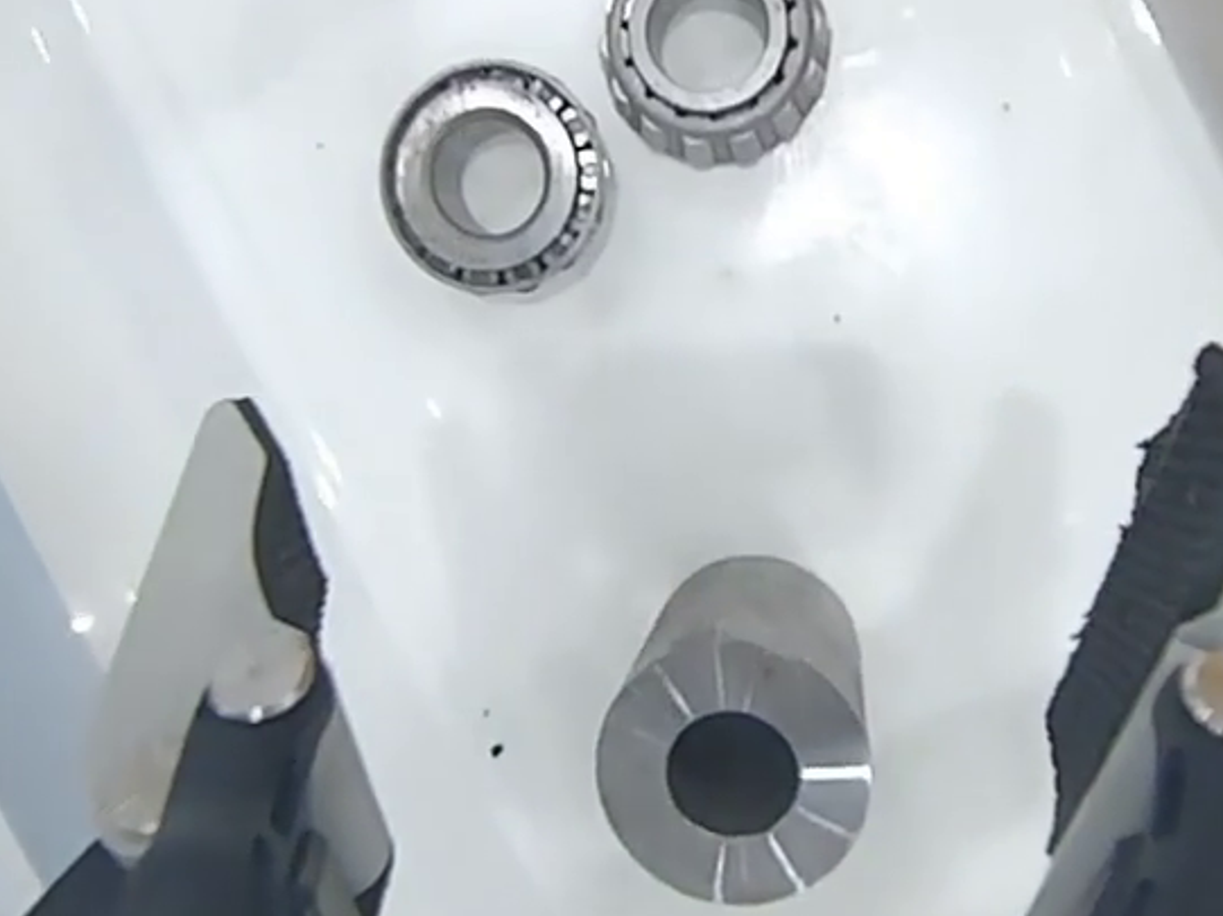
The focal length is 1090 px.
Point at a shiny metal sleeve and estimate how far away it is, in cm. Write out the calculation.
Position in the image: (742, 736)
Edge pixels: (602, 730), (866, 730)
Span in pixels = 866 - 602 = 264 px
True span ≈ 3.6 cm
Depth = focal length · true span / span in pixels = 1090 · 3.6 / 264 = 14.9 cm
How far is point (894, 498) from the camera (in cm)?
18.8
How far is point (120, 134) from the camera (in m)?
0.203
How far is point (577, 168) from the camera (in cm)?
17.9
